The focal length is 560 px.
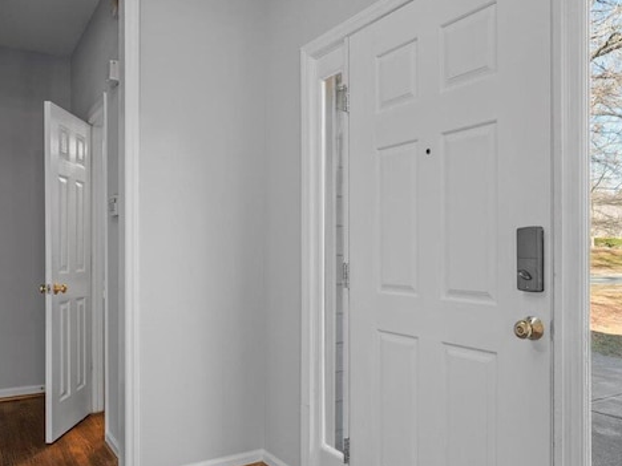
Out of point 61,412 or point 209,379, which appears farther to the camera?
point 61,412

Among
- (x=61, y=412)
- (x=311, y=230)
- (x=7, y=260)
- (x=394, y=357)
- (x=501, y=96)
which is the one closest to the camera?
(x=501, y=96)

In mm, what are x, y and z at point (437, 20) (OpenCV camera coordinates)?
(418, -701, 1874)

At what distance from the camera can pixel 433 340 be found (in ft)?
6.15

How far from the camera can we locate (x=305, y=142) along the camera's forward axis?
259cm

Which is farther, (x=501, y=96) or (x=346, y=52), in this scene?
(x=346, y=52)

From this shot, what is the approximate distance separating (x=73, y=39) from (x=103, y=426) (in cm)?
282

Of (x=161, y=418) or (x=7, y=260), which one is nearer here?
(x=161, y=418)

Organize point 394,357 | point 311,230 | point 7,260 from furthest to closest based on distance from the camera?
point 7,260 > point 311,230 > point 394,357

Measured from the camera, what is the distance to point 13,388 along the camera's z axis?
14.0 ft

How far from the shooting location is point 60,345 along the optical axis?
10.7 ft

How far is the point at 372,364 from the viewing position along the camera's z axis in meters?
2.15

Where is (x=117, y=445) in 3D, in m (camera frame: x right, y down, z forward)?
(-1.06, 1.17, 2.98)

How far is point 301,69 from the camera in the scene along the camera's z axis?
2.64 meters

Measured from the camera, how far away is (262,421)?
2.88 metres

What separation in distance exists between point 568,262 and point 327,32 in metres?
1.49

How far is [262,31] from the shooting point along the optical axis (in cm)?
296

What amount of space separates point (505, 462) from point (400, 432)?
463 mm

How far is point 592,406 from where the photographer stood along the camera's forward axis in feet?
4.74

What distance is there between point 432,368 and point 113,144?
87.5 inches

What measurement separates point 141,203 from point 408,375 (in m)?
1.44

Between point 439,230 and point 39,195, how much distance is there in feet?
11.9

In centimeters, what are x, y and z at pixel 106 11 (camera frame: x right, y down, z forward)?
(-122, -132, 333)
